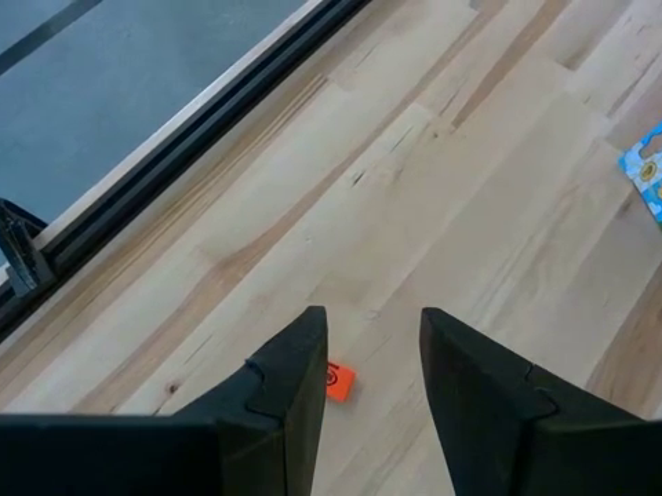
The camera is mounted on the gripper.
Measure the spot at (x=124, y=47) to the spot at (x=47, y=171), straight line. [inches]
Answer: 21.0 in.
Of the spot at (x=174, y=148) and the spot at (x=108, y=360), is the latter farther from the camera?
Answer: No.
Between the spot at (x=124, y=47) and the spot at (x=413, y=420), what's closest to the camera?
Answer: The spot at (x=413, y=420).
Check: the spot at (x=290, y=199) nearer than 9 in to camera?
Answer: No.
Does the spot at (x=47, y=171) or the spot at (x=527, y=232) sit farther from the camera?
Answer: The spot at (x=47, y=171).
Between the spot at (x=174, y=148) and the spot at (x=108, y=360), what's the distance? [inches]
Answer: 6.5 in.
